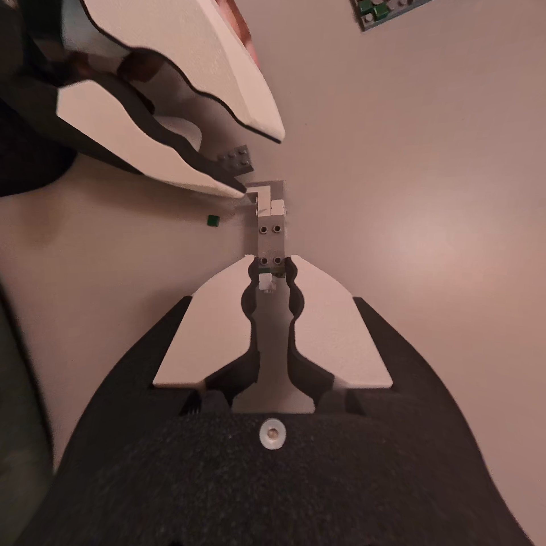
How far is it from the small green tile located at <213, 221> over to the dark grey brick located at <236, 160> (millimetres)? ~49 mm
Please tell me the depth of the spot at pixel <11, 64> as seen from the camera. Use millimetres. ~92 mm
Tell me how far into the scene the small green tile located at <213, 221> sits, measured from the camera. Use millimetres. ~179 mm
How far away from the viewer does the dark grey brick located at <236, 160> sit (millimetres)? ~169 mm
